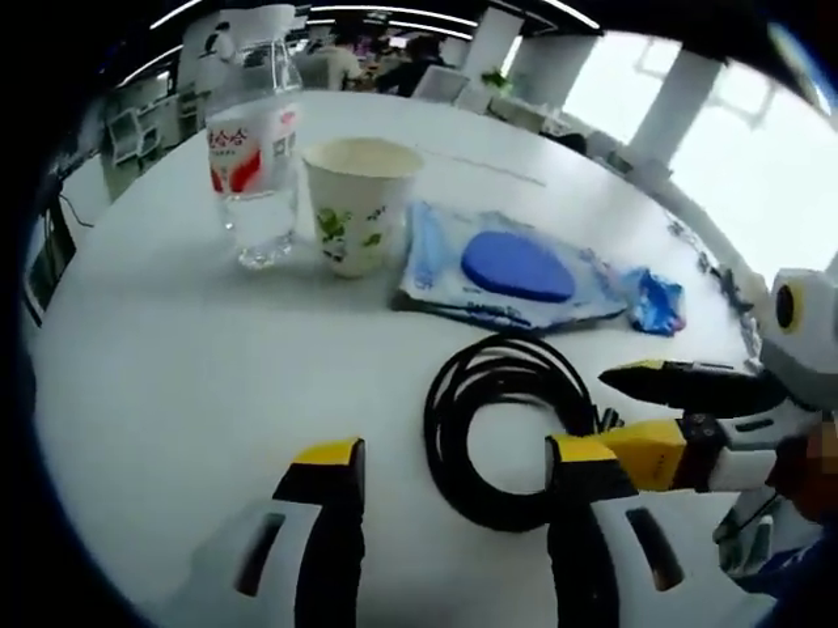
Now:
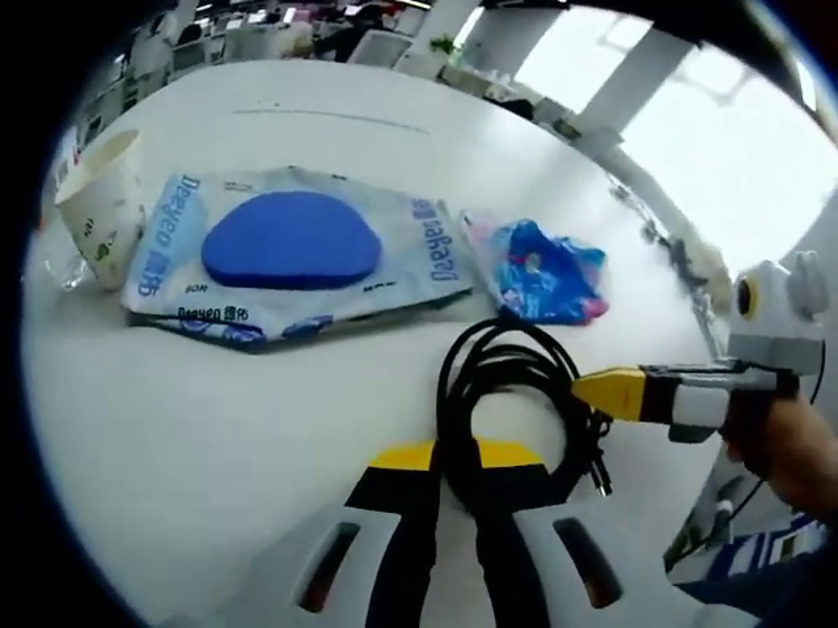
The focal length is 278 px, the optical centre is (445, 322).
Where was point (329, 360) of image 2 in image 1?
[567, 345]
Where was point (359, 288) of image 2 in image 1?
[571, 303]
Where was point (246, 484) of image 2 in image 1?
[540, 422]
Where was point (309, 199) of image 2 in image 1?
[522, 240]
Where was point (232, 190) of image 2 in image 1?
[461, 221]
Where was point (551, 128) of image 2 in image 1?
[606, 163]
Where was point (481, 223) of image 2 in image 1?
[613, 265]
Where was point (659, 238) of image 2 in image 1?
[710, 269]
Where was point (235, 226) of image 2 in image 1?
[484, 251]
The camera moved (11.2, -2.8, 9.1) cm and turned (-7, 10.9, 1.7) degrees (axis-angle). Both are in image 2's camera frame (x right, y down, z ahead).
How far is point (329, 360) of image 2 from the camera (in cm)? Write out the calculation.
Same point in image 1: (567, 345)
Lens distortion: too large to triangulate
Estimated depth ≈ 12.6 cm
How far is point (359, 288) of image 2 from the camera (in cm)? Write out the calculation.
Same point in image 1: (571, 303)
Lens distortion: too large to triangulate
Estimated depth ≈ 14.7 cm
